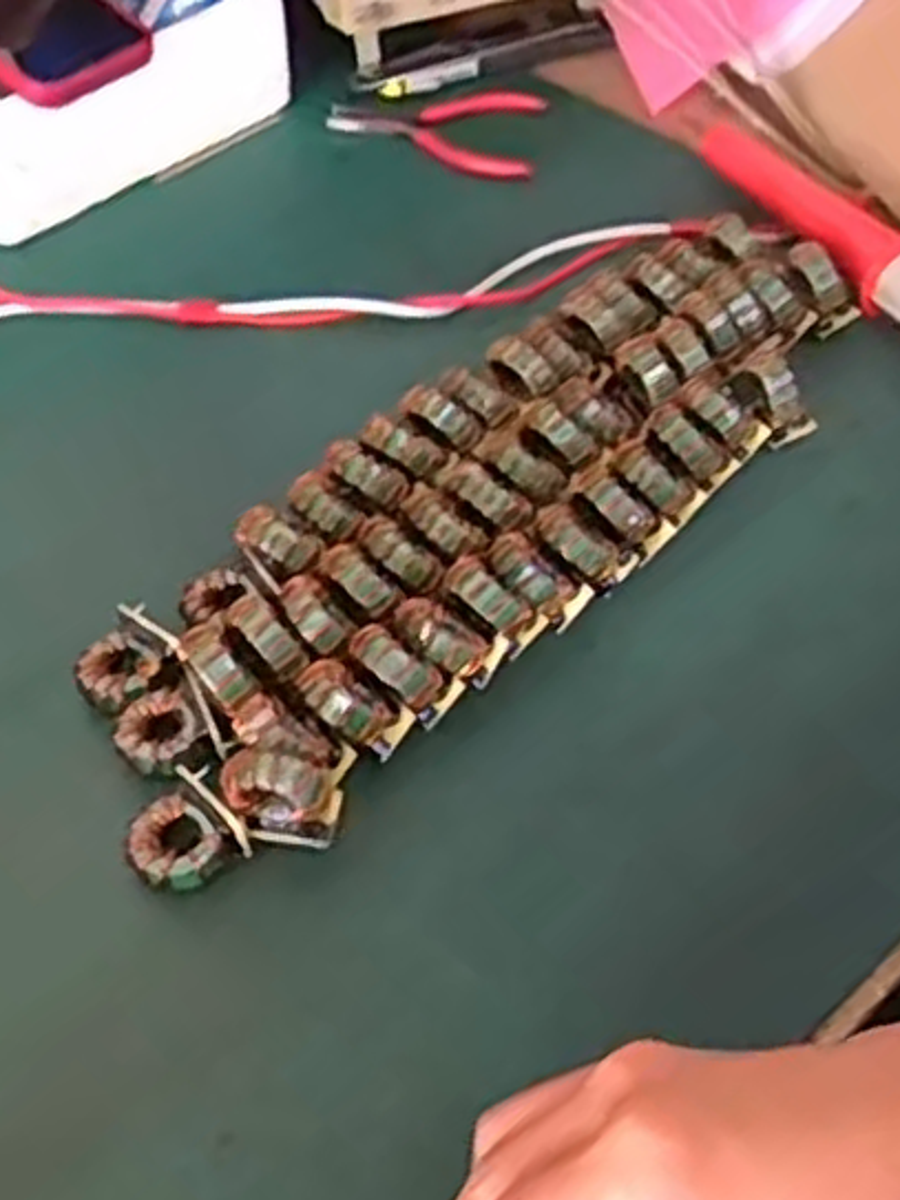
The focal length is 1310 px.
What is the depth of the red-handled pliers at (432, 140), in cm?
74.7
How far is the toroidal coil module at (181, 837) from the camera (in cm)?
45.9
